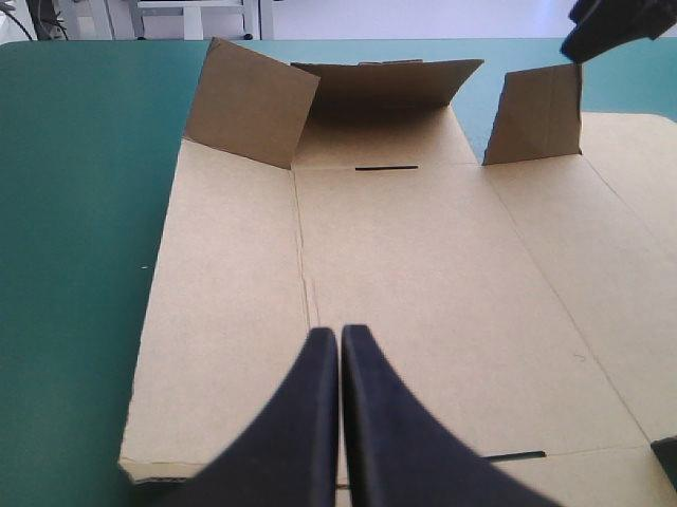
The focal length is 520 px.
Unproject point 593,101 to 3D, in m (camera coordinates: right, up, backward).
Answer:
(0.307, 0.149, -0.625)

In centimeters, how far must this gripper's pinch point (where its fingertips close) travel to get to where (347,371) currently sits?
2.5

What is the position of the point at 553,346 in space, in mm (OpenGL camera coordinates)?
(143, -78, -343)

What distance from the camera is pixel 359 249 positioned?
407 mm

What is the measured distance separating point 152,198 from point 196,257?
0.341ft

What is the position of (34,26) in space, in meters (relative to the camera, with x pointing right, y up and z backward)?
(-0.896, 0.601, -1.579)

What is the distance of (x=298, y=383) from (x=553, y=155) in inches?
19.46

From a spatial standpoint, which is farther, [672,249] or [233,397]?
[672,249]

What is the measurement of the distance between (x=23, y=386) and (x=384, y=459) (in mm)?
308

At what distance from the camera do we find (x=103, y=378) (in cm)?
31.2

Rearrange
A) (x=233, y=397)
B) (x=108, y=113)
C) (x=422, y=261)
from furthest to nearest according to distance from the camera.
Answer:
(x=108, y=113) > (x=422, y=261) > (x=233, y=397)

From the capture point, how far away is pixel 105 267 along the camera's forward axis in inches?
15.00

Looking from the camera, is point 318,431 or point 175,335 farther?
point 175,335

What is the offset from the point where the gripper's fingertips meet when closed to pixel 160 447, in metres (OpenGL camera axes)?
(-0.088, -0.078, -0.143)

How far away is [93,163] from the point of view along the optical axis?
19.00 inches

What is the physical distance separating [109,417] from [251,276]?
0.124 meters

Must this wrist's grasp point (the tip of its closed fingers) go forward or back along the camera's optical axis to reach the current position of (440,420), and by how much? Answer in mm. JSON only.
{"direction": "forward", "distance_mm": 180}

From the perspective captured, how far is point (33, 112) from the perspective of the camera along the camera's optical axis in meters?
0.550

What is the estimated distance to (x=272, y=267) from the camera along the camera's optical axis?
14.98 inches

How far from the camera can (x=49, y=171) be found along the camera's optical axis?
0.469 m

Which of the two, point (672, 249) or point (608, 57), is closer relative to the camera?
point (672, 249)

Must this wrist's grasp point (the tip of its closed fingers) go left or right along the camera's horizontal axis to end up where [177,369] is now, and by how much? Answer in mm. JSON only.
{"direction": "left", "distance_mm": 91}

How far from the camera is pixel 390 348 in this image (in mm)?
336

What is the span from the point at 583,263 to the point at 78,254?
1.251 feet

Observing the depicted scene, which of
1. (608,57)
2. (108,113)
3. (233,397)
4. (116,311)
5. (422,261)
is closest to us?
(233,397)

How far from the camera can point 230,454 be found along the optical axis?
71 millimetres

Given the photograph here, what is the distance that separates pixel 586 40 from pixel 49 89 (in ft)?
1.786
